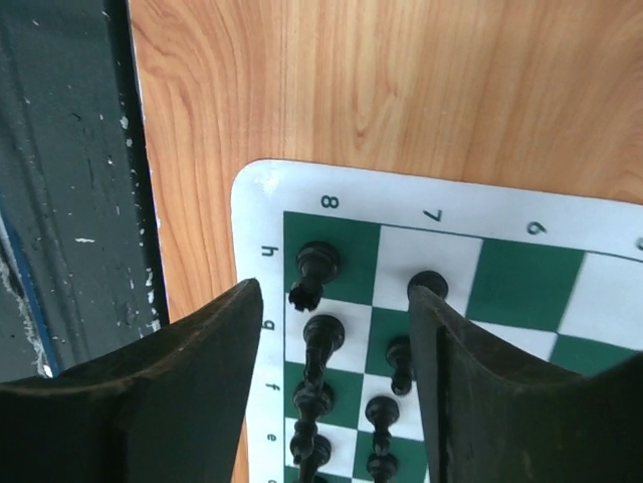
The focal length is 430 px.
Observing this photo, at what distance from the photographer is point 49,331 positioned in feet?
0.73

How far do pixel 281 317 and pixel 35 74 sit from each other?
0.13m

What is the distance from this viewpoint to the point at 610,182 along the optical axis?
0.14 metres

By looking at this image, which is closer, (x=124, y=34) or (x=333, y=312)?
(x=124, y=34)

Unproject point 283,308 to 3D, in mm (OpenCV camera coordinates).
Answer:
(-16, 28, 186)

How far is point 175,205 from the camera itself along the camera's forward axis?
17.5cm

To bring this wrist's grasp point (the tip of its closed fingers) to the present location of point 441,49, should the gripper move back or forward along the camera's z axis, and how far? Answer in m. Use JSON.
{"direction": "back", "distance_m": 0.020}

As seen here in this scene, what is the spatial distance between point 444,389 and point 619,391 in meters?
0.06

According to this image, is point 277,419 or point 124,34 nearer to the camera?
point 124,34

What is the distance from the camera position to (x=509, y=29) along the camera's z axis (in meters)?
0.12

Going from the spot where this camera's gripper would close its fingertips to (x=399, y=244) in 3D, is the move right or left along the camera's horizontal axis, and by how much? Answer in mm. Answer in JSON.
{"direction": "right", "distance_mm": 25}

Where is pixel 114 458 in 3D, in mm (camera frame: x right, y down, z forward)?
(-29, 31, 63)

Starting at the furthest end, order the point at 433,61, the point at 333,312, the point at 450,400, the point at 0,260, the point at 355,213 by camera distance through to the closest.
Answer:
the point at 0,260
the point at 333,312
the point at 355,213
the point at 433,61
the point at 450,400

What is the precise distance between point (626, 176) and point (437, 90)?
69 mm

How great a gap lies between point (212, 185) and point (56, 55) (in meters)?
0.07

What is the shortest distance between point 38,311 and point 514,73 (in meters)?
0.23

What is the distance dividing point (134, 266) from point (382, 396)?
0.12 metres

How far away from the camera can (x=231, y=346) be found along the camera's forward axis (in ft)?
0.38

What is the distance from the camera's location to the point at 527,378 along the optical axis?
6.4cm

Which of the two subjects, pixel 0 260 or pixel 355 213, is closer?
pixel 355 213

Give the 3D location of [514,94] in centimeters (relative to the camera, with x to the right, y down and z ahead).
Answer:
(6.1, -4.6, 13.1)

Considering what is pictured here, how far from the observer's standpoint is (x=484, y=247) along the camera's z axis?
154 mm

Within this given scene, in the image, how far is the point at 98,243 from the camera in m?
0.19

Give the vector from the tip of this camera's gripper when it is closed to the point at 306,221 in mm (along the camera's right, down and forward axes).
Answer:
(-9, -25, 15)

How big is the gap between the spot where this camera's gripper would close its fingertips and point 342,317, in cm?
3.6

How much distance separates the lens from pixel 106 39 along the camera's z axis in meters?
0.15

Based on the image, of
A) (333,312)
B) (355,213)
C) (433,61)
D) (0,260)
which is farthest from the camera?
(0,260)
